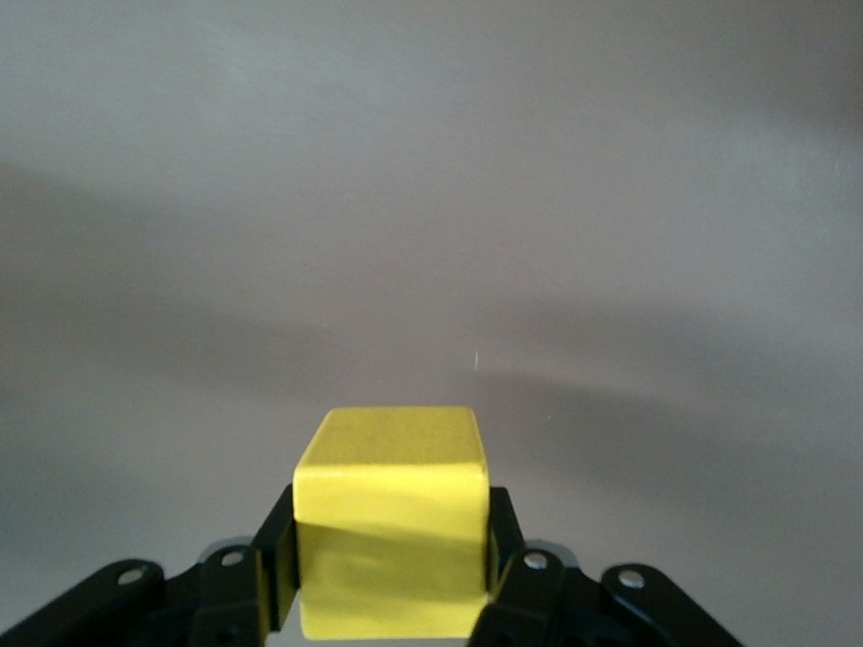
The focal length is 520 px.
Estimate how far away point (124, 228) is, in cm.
33.8
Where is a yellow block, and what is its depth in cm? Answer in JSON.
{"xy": [391, 479], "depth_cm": 13.9}
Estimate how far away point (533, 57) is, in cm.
29.0
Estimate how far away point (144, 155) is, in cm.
32.5
